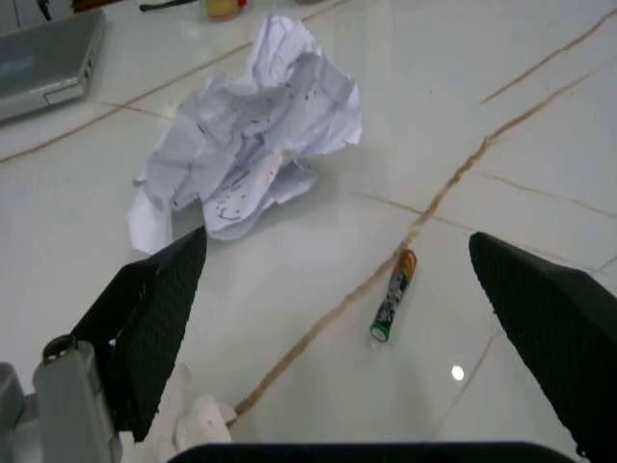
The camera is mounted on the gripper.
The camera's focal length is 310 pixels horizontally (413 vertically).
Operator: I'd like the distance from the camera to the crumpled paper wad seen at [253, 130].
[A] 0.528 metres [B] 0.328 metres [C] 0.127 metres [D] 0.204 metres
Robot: D
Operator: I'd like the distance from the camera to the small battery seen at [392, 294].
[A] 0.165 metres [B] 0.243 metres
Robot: A
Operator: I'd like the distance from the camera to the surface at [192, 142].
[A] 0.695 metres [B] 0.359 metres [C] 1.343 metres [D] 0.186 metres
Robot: D
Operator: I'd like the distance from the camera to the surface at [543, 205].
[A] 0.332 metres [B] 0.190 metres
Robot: B
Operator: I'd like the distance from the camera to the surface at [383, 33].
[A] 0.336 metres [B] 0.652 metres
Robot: A
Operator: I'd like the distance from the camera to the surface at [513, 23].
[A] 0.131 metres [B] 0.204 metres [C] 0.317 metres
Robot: C
